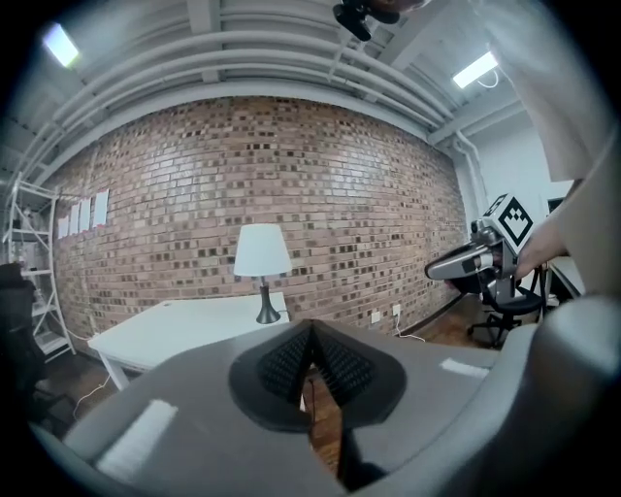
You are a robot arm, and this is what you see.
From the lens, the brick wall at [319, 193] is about 1003 mm away.
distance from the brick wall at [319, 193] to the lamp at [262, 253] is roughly 722 mm
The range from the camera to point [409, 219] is 1250 mm.
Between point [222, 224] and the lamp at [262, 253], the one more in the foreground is the lamp at [262, 253].
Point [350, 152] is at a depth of 1093 mm.
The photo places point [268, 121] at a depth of 912 mm.
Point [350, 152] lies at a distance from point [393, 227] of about 751 mm.
